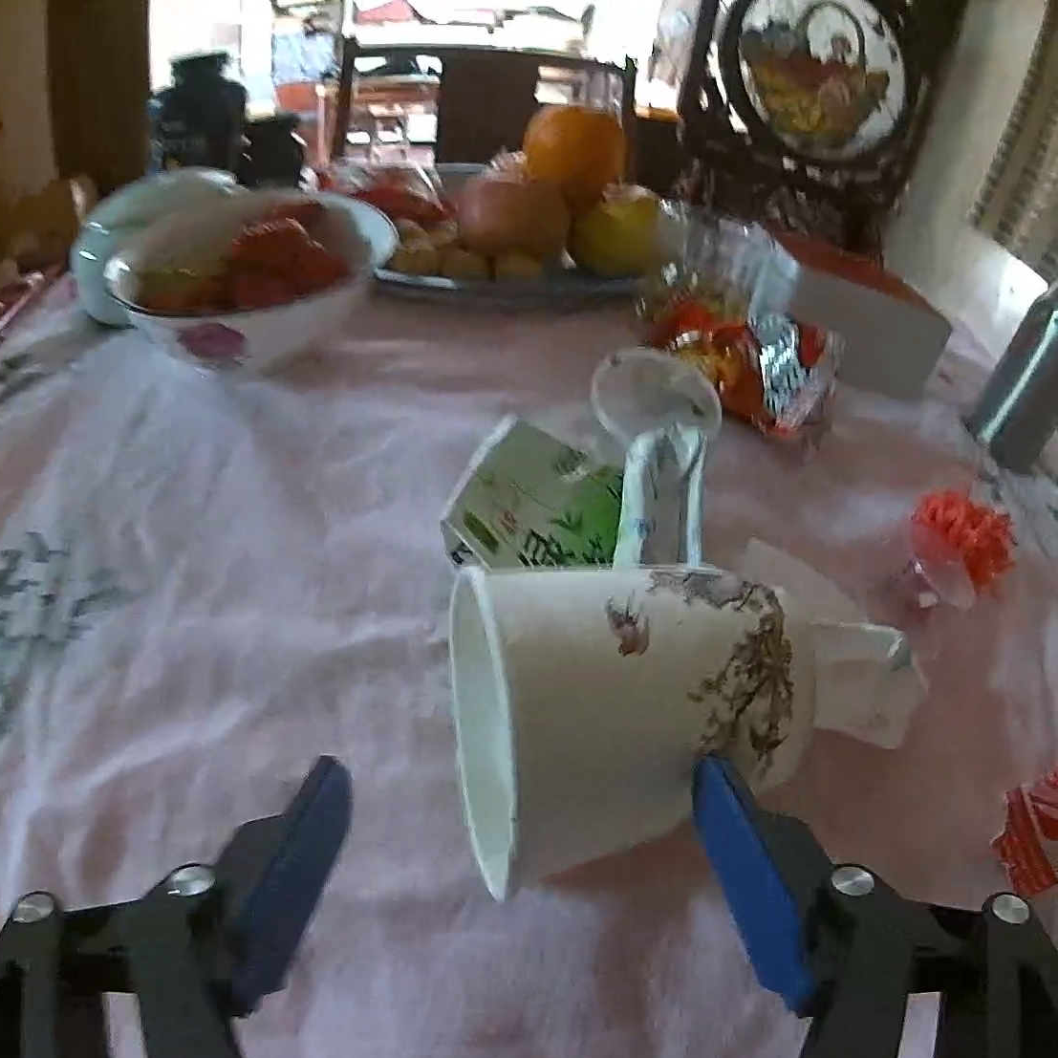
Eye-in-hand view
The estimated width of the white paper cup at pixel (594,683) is 6.0 cm.
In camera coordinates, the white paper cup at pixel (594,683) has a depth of 10.6 cm.
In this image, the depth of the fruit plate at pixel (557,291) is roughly 31.6 cm.
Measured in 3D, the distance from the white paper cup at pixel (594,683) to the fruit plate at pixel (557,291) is 29.4 cm.
